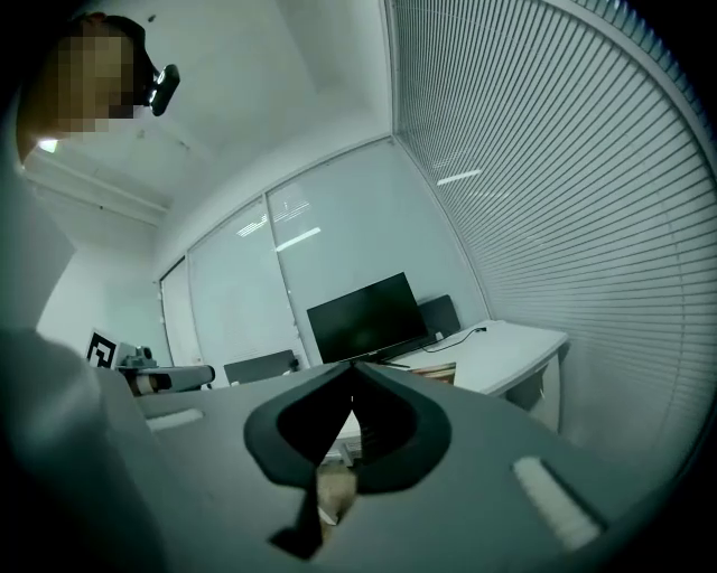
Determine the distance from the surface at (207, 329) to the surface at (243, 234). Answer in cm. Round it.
They're about 99 centimetres apart.
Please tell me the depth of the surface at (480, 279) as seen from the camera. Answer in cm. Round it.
Somewhere near 94 centimetres.
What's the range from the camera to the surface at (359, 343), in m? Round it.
About 0.89 metres.
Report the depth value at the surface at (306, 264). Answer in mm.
1162 millimetres or so.
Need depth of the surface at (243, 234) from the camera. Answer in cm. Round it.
About 129 centimetres from the camera.
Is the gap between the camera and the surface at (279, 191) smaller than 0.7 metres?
no
